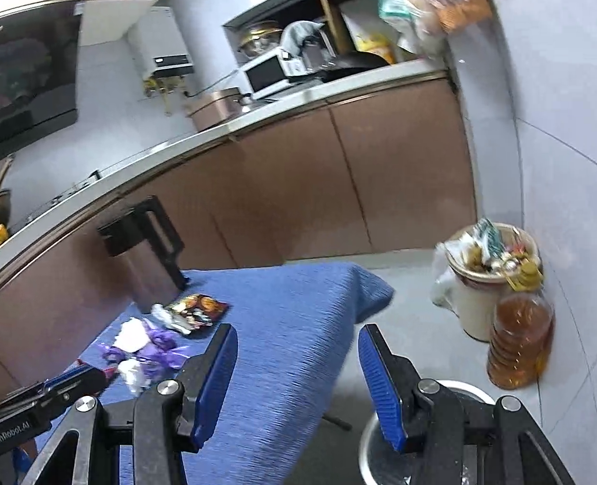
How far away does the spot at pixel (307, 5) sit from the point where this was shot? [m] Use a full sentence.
The z-distance from the camera to the spot at pixel (307, 5) is 1.286 metres.

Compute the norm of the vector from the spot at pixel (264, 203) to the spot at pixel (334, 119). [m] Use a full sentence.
Taking depth into account, the spot at pixel (264, 203) and the spot at pixel (334, 119) are 0.505 metres apart.

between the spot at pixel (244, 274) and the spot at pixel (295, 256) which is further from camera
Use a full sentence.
Between the spot at pixel (295, 256) and the spot at pixel (244, 274), the one that lies farther from the camera is the spot at pixel (295, 256).

